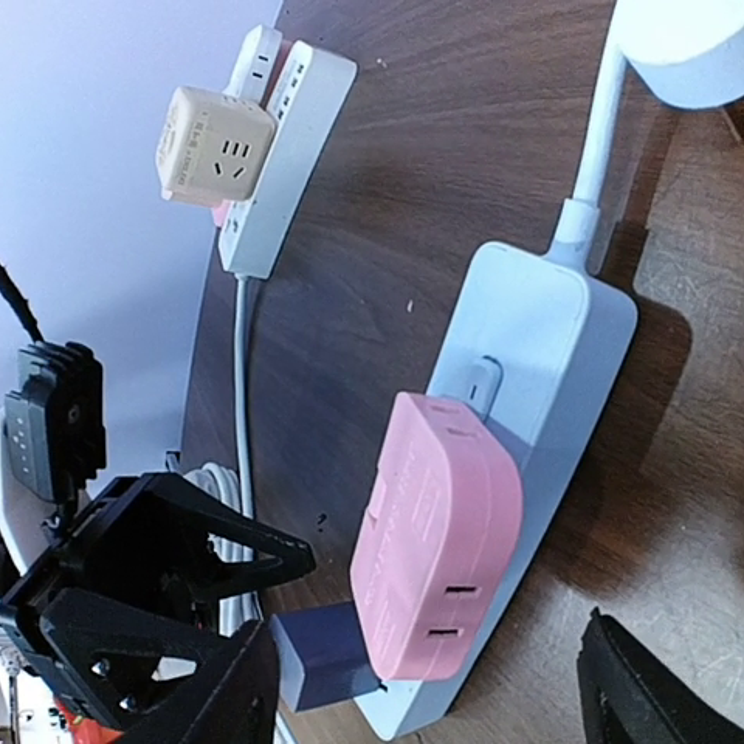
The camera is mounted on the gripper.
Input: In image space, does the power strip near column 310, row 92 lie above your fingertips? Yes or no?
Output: yes
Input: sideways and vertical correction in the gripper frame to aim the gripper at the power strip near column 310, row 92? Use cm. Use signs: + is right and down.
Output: [-6.6, -12.5]
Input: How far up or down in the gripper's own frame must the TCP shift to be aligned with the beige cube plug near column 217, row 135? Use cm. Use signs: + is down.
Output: -10.2
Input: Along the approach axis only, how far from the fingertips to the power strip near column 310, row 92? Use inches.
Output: 10.0
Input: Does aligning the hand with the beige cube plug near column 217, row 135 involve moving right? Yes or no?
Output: no
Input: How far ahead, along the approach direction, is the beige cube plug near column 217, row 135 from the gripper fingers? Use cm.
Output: 23.4
